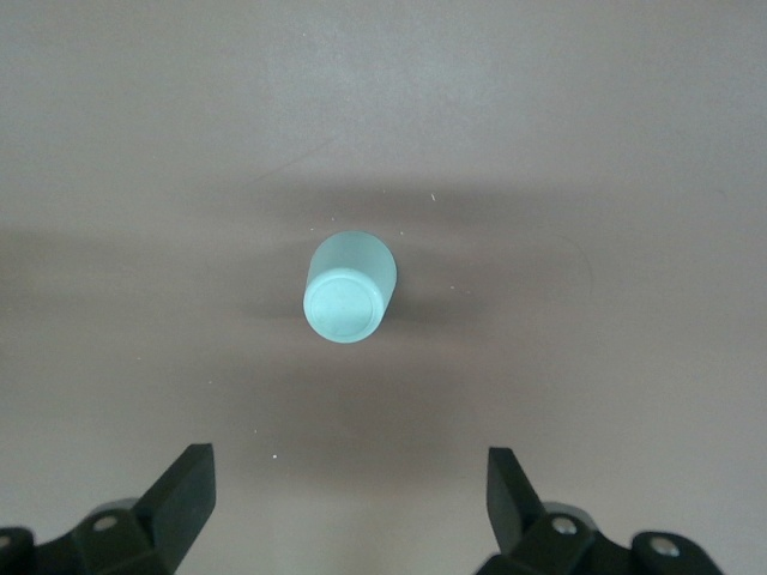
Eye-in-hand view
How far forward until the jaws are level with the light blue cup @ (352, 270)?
The light blue cup @ (352, 270) lies ahead of the gripper tips, along the gripper axis, by 164 mm.
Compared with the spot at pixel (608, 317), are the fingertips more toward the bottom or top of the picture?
The fingertips are nearer the bottom of the picture than the spot at pixel (608, 317).
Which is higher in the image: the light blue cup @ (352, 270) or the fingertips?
In the image, the light blue cup @ (352, 270) appears higher than the fingertips.
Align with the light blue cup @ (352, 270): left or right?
Relative to my fingers, the light blue cup @ (352, 270) is on my left.
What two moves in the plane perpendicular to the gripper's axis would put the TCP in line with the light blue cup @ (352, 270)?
The in-plane displacement from the gripper axis to the light blue cup @ (352, 270) amounts to 11 mm to the left and 54 mm up.
